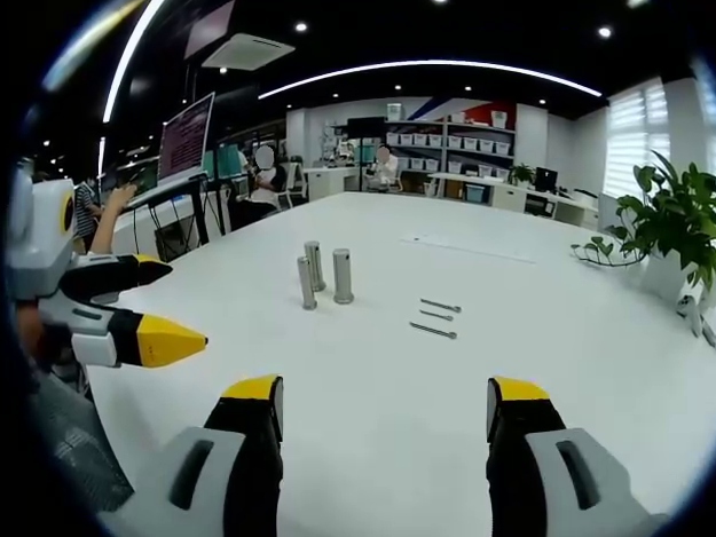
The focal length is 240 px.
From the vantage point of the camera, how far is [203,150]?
0.50m

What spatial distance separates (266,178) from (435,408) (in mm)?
2645

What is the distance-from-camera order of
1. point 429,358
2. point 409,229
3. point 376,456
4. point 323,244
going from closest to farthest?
1. point 376,456
2. point 429,358
3. point 323,244
4. point 409,229

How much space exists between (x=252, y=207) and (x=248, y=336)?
226.7 cm

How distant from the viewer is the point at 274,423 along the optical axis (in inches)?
4.18

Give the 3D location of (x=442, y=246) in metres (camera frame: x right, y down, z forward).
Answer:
(0.171, -0.045, 0.468)

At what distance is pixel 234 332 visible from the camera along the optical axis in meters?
0.24

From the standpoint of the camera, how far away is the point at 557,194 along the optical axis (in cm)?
242.8

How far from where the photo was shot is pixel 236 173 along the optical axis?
61.52 inches

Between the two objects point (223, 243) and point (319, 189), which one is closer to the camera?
point (223, 243)

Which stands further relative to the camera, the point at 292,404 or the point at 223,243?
the point at 223,243

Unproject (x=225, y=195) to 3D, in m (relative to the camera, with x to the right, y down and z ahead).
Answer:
(-1.179, -0.646, 1.838)

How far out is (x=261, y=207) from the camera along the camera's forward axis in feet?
7.36

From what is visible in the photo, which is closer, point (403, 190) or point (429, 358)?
point (429, 358)

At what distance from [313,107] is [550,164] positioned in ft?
19.86

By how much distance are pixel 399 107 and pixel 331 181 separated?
301.6cm

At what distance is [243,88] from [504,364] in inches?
84.70

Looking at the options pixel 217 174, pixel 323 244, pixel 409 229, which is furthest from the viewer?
pixel 217 174

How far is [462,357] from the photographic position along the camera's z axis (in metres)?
0.20

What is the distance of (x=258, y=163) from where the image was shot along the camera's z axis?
2348 mm

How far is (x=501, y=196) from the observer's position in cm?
225.3

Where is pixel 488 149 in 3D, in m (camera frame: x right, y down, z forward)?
(2.575, -2.419, 3.915)

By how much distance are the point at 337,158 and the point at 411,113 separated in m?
2.30
